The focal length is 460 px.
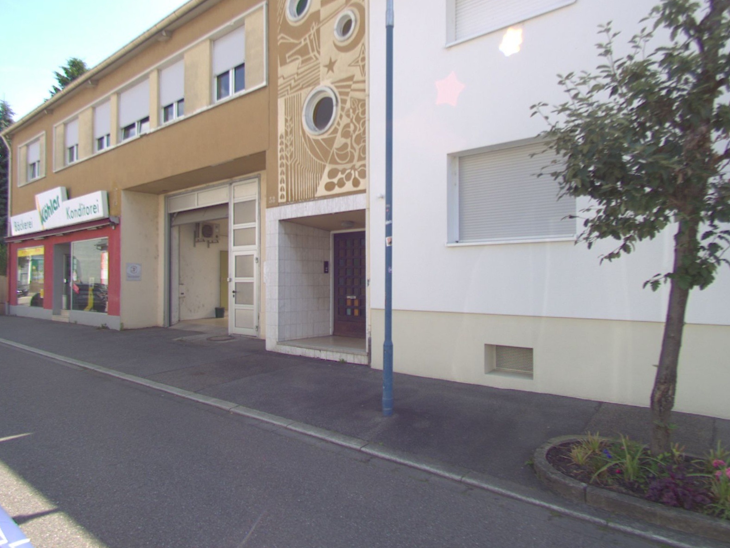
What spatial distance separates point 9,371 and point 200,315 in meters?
7.36

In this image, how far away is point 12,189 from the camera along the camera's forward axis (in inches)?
758

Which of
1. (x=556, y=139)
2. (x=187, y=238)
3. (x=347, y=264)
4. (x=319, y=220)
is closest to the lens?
(x=556, y=139)

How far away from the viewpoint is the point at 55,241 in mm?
16041

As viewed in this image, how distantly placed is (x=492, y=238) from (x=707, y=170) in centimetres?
316

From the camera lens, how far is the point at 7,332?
44.7 ft

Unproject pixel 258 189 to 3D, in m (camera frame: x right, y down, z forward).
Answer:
(-2.54, -1.96, 10.98)

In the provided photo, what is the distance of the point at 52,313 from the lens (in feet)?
53.1

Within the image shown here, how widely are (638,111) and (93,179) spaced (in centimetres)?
1528

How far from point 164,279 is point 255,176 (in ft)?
16.1

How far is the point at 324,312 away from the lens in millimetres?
9805

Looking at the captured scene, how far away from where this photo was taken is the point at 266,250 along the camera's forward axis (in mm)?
10837

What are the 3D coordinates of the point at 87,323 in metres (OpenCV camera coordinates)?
(-8.73, 1.53, 14.26)

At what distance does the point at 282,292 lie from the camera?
8.96 metres

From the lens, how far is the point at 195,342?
34.6 ft

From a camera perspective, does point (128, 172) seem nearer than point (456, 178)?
No

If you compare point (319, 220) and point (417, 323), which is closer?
point (417, 323)

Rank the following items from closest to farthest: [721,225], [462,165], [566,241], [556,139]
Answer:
[721,225]
[556,139]
[566,241]
[462,165]

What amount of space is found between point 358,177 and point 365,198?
0.39 m

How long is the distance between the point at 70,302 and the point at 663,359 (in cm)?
1652

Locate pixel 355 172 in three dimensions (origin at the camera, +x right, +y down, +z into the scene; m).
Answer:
(-0.16, -1.67, 7.83)

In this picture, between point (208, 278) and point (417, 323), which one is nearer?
point (417, 323)

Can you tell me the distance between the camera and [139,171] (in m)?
12.3
